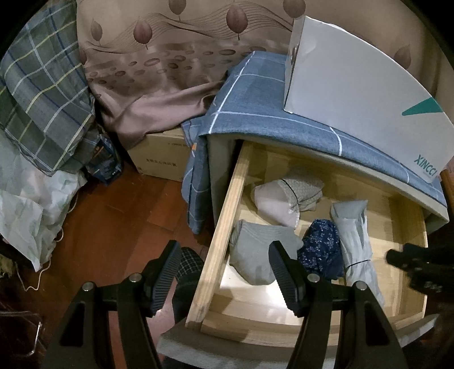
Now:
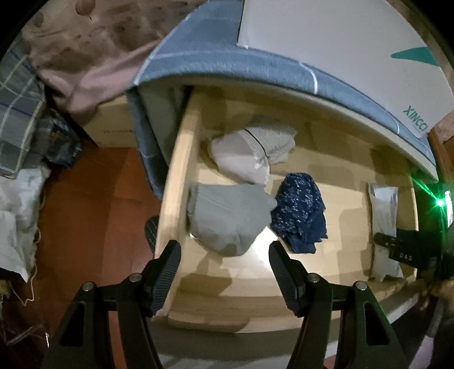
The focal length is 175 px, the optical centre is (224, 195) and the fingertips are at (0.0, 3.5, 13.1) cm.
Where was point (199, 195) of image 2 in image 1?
[242, 229]
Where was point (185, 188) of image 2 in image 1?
[231, 224]
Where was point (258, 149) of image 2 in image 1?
[292, 197]
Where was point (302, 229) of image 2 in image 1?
[322, 266]
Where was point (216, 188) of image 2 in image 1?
[255, 225]
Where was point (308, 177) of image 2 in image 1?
[331, 223]
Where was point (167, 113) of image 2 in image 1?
[224, 159]
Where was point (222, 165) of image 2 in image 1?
[261, 208]
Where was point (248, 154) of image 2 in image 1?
[284, 201]
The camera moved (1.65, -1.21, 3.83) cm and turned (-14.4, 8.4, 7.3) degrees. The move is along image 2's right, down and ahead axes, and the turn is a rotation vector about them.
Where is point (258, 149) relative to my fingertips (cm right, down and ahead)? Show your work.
Same point in image 1: (292, 197)
Lens distortion: small
With the camera's turn undone = (292, 197) rotated by (14.4, -8.4, -7.3) degrees = (263, 146)
Parallax in x = 263 - 258 = 5 px, too small to triangulate
Estimated depth ≈ 19.3 cm
Right of the camera ≈ 4.0 cm
Down from the camera ≈ -5.3 cm
From the fingertips = (right, down, depth) - fingertips = (4.0, -5.3, 19.3) - (0.0, 3.5, 13.1) = (4.0, -8.8, 6.2) cm
Is that point where the fingertips would close? no
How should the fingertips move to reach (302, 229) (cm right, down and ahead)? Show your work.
Same point in image 1: (322, 266)
Lens distortion: too large to triangulate
Estimated depth ≈ 18.3 cm
Right of the camera ≈ 8.9 cm
Down from the camera ≈ 3.9 cm
From the fingertips = (right, down, depth) - fingertips = (8.9, 3.9, 18.3) - (0.0, 3.5, 13.1) = (8.9, 0.4, 5.2) cm
Is that point where the fingertips would close? no
